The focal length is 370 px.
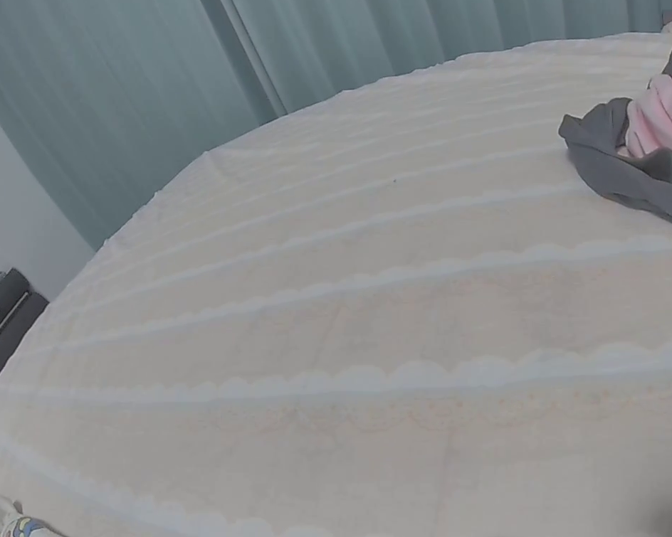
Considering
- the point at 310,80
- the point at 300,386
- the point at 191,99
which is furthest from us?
the point at 191,99

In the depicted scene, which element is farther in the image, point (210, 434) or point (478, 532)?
point (210, 434)

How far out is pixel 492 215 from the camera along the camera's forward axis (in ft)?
0.766

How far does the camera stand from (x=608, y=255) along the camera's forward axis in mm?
160

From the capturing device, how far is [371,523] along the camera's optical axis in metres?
0.110

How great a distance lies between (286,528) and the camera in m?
0.123

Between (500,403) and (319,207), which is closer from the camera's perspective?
(500,403)

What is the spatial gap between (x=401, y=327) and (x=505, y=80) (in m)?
0.553

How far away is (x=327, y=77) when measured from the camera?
1.341 meters

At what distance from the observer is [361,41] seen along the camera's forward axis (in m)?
1.235

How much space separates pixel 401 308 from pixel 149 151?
1.852 m

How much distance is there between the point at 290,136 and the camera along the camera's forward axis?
80.3cm

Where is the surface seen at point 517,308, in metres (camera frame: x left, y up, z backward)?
(-0.085, -0.016, -0.160)

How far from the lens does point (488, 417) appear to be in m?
0.122

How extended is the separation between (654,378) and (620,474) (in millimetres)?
43

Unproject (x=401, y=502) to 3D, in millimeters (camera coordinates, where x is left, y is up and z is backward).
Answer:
(-20, -81, -111)

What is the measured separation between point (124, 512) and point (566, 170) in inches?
14.52

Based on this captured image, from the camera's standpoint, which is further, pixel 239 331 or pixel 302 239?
pixel 302 239

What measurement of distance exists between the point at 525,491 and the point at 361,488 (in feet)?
0.204

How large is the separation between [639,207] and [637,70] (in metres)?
0.427

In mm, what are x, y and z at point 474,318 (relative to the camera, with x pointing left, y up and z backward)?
(-66, -22, -167)

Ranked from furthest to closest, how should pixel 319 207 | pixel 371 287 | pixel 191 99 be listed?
1. pixel 191 99
2. pixel 319 207
3. pixel 371 287

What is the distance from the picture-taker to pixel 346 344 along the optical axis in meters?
0.193
